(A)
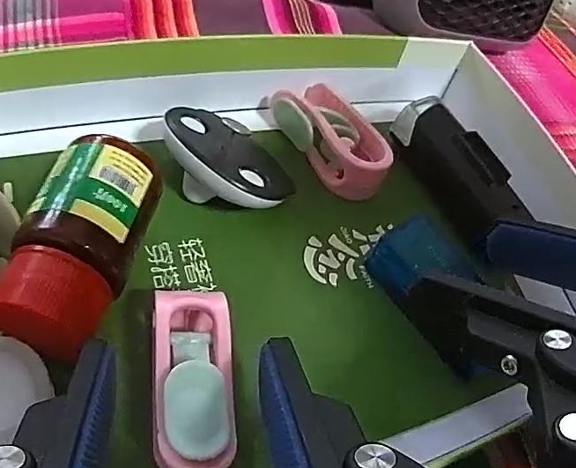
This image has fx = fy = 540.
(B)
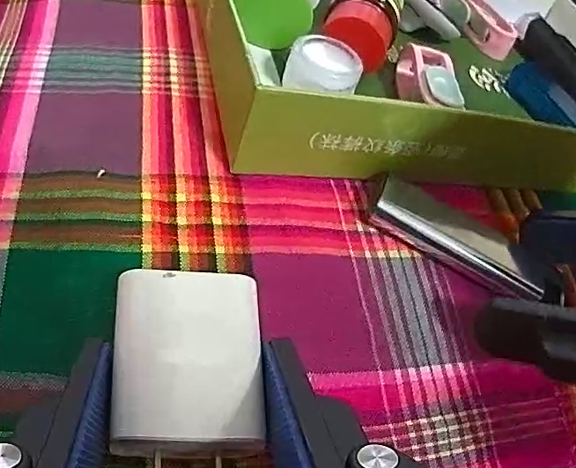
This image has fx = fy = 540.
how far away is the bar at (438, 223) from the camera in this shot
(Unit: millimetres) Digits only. 173
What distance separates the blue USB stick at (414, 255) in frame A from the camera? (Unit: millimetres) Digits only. 164
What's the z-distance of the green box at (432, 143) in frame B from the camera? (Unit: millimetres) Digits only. 174
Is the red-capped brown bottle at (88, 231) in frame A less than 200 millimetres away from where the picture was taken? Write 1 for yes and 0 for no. 1
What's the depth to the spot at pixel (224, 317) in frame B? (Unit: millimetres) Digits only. 116
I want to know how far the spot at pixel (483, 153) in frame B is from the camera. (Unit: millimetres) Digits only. 184
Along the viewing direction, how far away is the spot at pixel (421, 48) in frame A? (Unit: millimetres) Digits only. 212
